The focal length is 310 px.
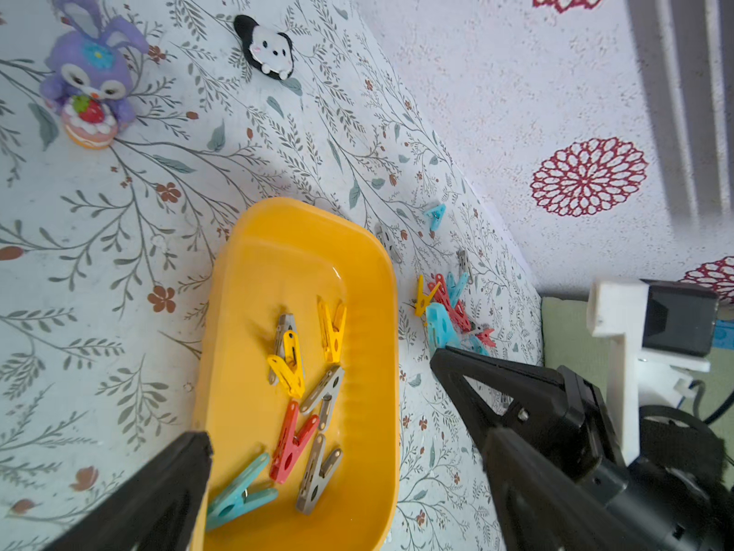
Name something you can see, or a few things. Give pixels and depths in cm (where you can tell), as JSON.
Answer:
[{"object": "panda toy", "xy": [267, 47], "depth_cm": 29.7}, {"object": "loose clothespins", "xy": [449, 305]}, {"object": "storage box", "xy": [280, 256], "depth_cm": 27.4}]

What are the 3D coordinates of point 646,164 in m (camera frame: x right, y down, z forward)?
(0.471, -0.176, 0.539)

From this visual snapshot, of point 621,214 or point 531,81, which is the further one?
point 621,214

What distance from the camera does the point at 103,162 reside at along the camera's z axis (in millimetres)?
203

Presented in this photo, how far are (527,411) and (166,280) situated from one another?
0.829 ft

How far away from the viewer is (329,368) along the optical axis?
301 millimetres

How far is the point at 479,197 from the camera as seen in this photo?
0.654 metres

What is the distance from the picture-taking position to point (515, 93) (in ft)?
1.679

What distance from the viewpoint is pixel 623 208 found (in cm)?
61.3

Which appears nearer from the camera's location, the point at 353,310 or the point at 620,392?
the point at 620,392

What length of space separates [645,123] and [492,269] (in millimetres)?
311

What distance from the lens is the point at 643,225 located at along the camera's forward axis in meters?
0.628

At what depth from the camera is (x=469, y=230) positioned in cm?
59.5

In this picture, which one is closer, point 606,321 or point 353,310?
point 606,321

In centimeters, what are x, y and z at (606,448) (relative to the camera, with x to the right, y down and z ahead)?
(12.7, 8.7, 17.0)

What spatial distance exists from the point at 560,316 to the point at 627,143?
0.393 metres

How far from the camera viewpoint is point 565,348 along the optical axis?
73.3 cm

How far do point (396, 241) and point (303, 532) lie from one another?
312 mm
